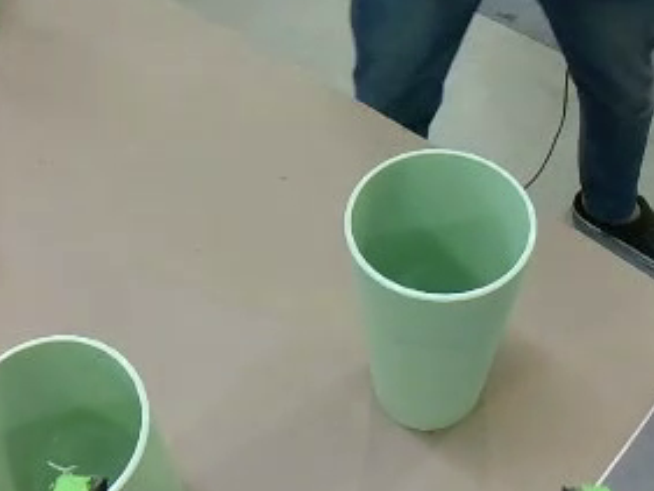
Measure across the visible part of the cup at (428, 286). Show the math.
Physical size ≈ 7.7 cm
Opposite edges: (351, 261), (508, 313)
Apparent size = √((508 − 351)² + (313 − 261)²) = 165 px
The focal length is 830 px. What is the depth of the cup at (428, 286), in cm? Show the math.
Depth = focal length × physical size ÷ apparent size = 830 × 7.7 ÷ 165 = 38.7 cm
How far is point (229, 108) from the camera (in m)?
0.669
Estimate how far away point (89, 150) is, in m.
0.659
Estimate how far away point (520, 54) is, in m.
2.016
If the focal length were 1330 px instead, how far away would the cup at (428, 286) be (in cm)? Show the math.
Depth = focal length × physical size ÷ apparent size = 1330 × 7.7 ÷ 165 = 62.1 cm
